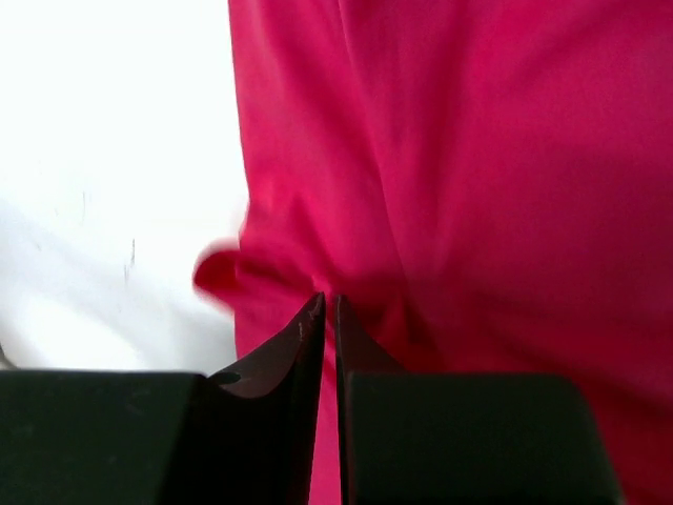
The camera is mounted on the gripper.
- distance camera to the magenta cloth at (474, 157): 12.3cm
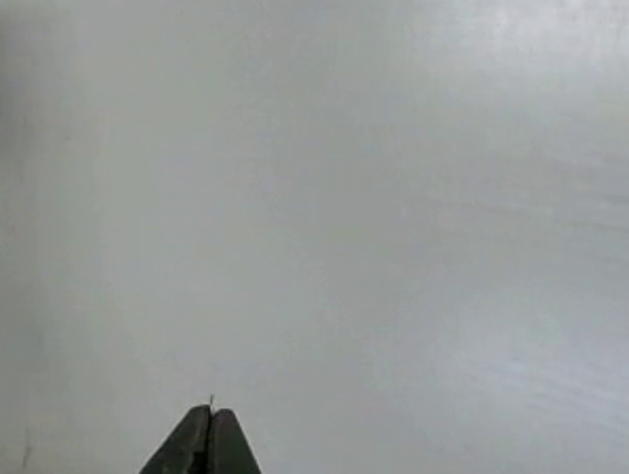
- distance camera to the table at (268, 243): 35.5cm
